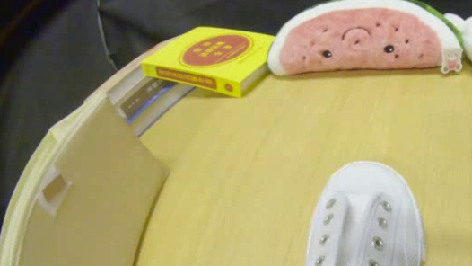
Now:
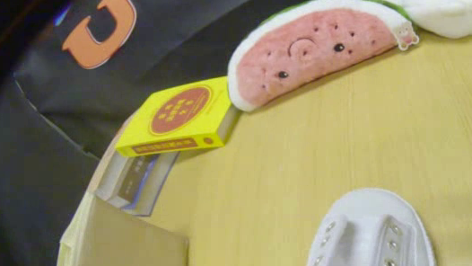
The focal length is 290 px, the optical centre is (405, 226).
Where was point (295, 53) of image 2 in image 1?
[348, 39]
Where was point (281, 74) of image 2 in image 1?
[325, 52]
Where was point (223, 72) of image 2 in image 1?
[273, 31]
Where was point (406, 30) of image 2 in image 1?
[454, 55]
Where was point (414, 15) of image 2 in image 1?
[468, 44]
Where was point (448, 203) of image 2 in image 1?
[430, 223]
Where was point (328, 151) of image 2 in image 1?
[338, 140]
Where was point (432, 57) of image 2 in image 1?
[465, 89]
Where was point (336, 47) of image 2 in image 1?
[387, 47]
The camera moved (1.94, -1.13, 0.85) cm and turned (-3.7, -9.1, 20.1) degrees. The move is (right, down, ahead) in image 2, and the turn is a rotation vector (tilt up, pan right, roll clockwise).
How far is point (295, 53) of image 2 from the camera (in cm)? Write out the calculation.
Same point in image 1: (348, 39)
Lens distortion: too large to triangulate
Depth ≈ 30.3 cm
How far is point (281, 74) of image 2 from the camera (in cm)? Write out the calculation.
Same point in image 1: (325, 52)
Lens distortion: too large to triangulate
Depth ≈ 32.5 cm
